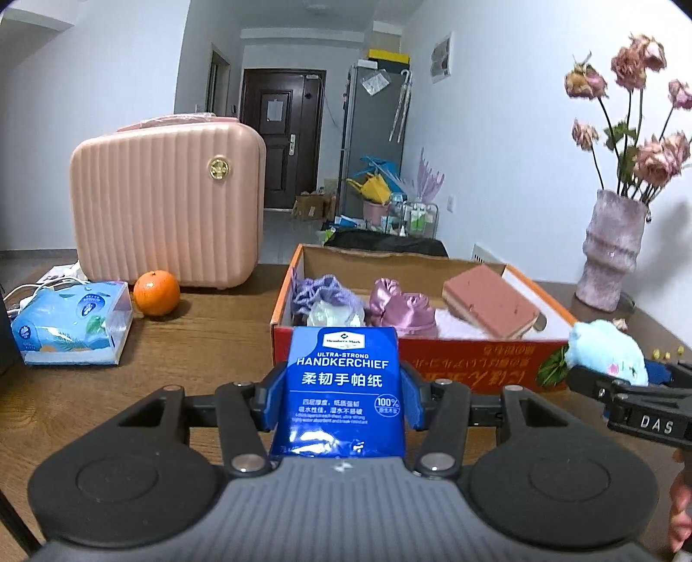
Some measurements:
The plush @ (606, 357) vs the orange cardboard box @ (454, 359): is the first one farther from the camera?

No

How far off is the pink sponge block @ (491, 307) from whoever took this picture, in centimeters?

32.4 centimeters

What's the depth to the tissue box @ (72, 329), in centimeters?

23.6 centimeters

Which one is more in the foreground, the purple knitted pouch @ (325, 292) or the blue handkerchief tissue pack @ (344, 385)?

The blue handkerchief tissue pack

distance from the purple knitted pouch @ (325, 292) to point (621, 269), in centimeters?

57.8 centimeters

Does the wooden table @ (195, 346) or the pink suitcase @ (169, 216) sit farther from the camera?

The pink suitcase

